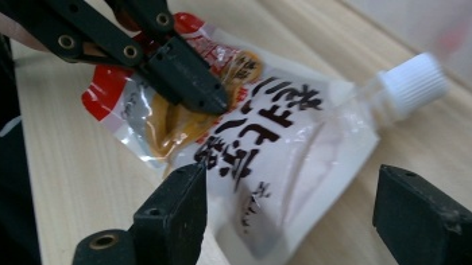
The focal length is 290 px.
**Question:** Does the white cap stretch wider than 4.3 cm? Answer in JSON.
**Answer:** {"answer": false}

